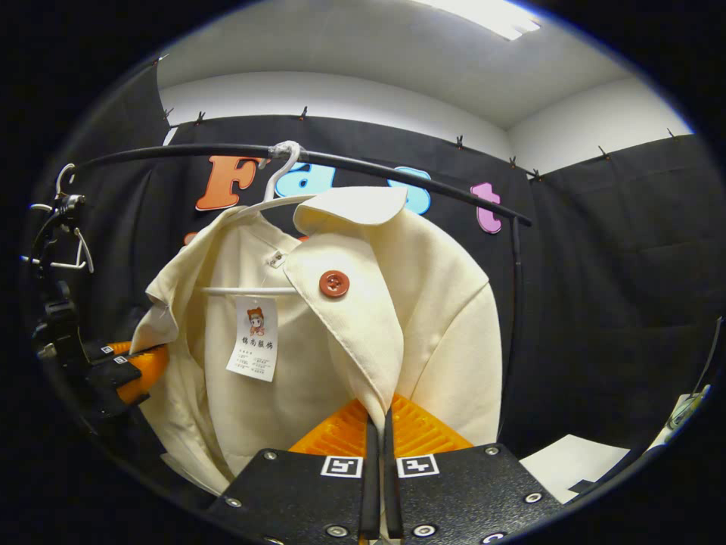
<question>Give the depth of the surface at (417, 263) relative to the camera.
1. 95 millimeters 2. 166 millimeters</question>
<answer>2. 166 millimeters</answer>
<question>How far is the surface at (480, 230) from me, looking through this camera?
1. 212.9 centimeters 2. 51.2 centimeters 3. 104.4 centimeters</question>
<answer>3. 104.4 centimeters</answer>
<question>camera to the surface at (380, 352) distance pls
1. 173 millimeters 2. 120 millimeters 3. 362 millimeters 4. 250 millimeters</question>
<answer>2. 120 millimeters</answer>
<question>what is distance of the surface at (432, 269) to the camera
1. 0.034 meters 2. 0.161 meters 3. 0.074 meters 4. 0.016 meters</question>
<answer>2. 0.161 meters</answer>
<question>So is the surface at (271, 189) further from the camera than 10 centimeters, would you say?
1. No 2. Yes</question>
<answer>2. Yes</answer>
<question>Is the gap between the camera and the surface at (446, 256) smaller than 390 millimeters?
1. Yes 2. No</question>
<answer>1. Yes</answer>
